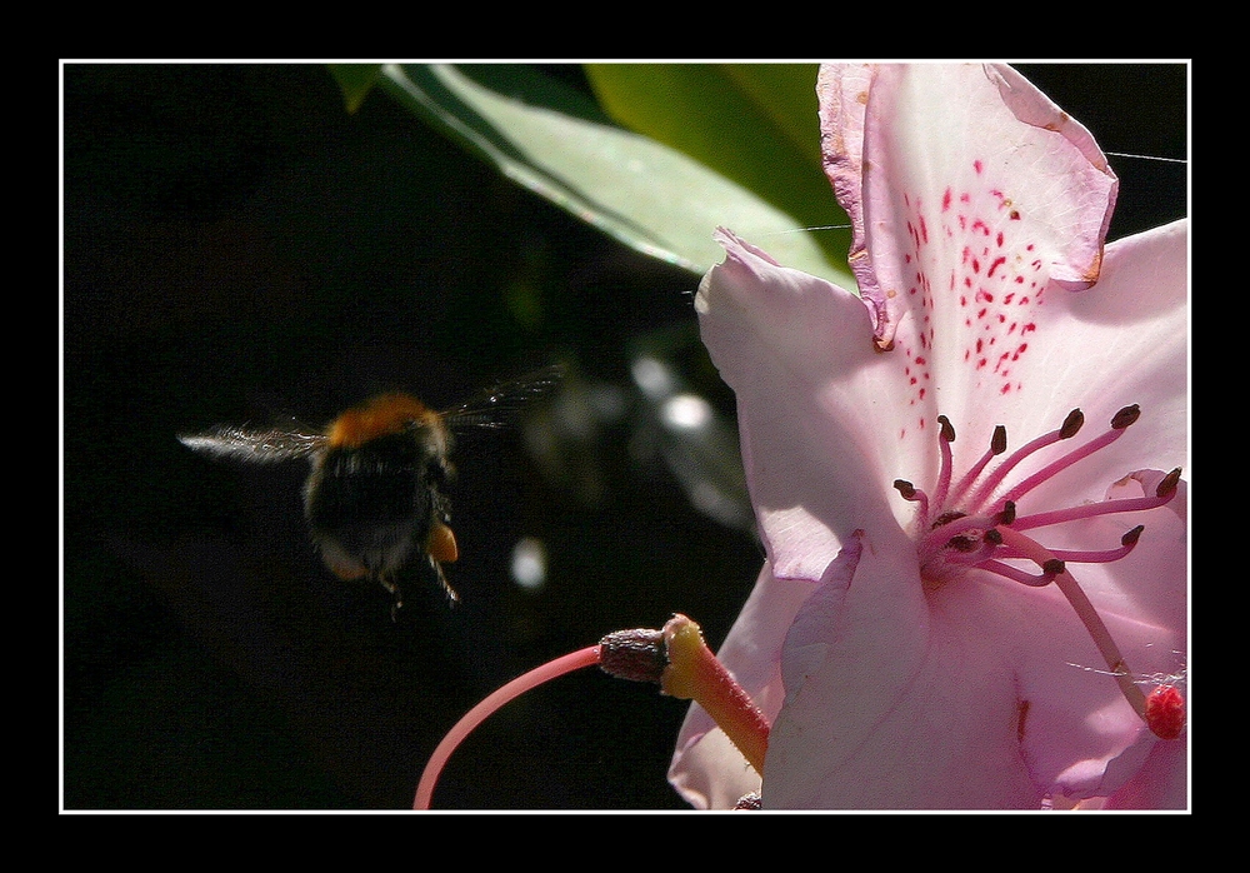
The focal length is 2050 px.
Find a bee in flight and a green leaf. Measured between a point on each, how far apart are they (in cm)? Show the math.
Bee in flight: at (378, 474), depth ≈ 15.0 cm
Green leaf: at (616, 165), depth ≈ 20.8 cm
Difference across the image ≈ 3.5 cm
Depth difference = 20.8 - 15.0 = 5.8 cm
Total distance = sqrt(difference across the image^2 + depth difference^2) = sqrt(3.5^2 + 5.8^2) = 6.8 cm
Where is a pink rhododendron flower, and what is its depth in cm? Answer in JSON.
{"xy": [960, 470], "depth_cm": 15.3}
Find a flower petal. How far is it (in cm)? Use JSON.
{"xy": [800, 403], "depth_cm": 13.9}
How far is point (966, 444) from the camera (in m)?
0.152
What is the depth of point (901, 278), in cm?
14.3
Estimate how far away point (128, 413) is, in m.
0.157
